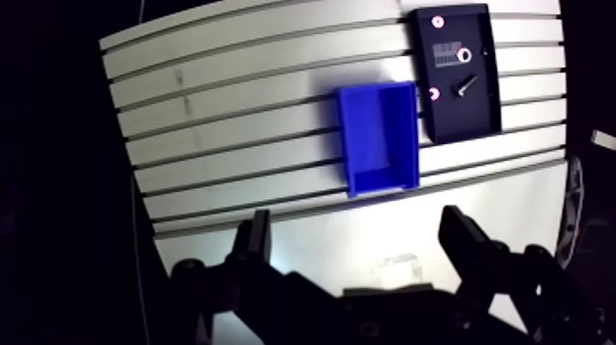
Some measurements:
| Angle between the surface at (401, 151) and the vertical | 10° |
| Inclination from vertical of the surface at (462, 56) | 86° |
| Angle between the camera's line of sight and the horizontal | 73° |
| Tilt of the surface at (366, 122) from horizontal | 2° |
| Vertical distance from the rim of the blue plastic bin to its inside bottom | 7 cm |
